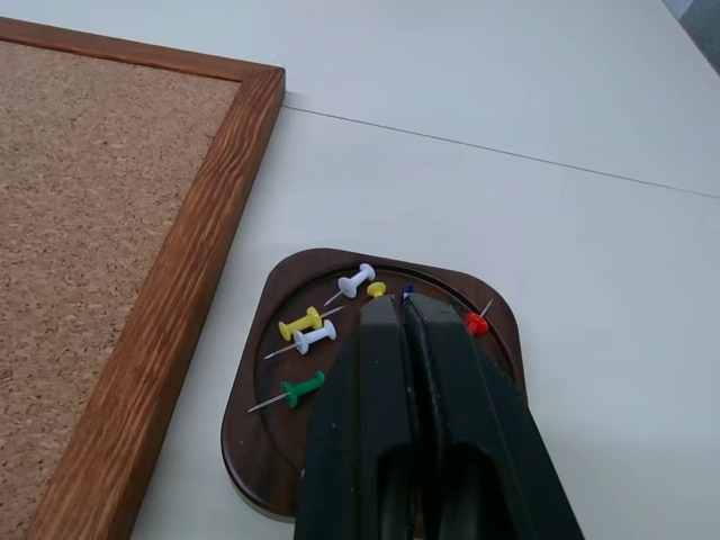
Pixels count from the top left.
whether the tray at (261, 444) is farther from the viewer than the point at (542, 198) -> No
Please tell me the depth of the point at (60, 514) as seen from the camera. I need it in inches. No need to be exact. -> Around 4 in
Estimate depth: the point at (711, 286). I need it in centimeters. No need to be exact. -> Around 20 cm
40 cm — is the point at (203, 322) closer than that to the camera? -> Yes
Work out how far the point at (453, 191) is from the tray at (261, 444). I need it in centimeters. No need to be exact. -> Around 15 cm
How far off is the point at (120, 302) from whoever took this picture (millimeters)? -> Around 142 mm
